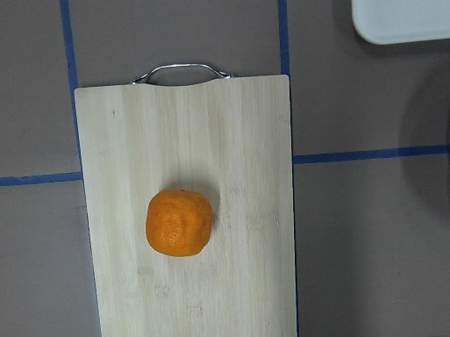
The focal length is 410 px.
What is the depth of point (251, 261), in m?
0.485
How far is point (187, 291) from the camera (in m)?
0.493
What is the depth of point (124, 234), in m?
0.483
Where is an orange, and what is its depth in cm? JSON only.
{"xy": [180, 223], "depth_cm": 41.1}
